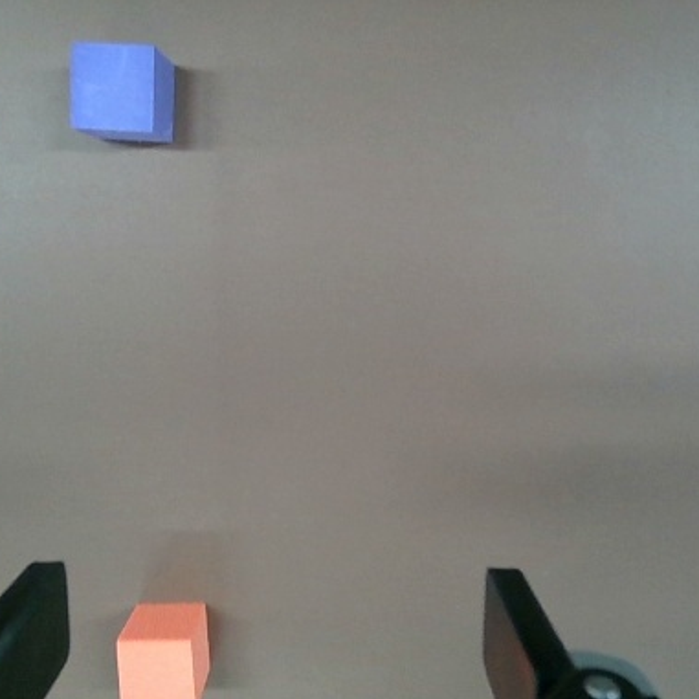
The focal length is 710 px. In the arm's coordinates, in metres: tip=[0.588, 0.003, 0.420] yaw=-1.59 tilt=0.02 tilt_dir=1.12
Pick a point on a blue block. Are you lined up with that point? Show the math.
Blue block: pixel (123, 81)
Spot straight below the gripper: (322, 341)
Gap right in the image ~ -0.137 m
Gap up in the image ~ 0.194 m
Image right, in the arm's axes = (cos(yaw), sin(yaw)) = (cos(-1.59), sin(-1.59)) = (-0.019, -1.000)
Image up, in the arm's axes = (-sin(yaw), cos(yaw)) = (1.000, -0.019)
Move = gap right * image right + gap up * image up = -0.137 * (-0.019, -1.000) + 0.194 * (1.000, -0.019) = (0.197, 0.133) m
Target = tip + move = (0.588, 0.003) + (0.197, 0.133) = (0.785, 0.136) m
Length of the move = sqrt(0.197**2 + 0.133**2) = 0.238 m
Lined up (within 0.02 m)? 0.238 >= 0.02, so no
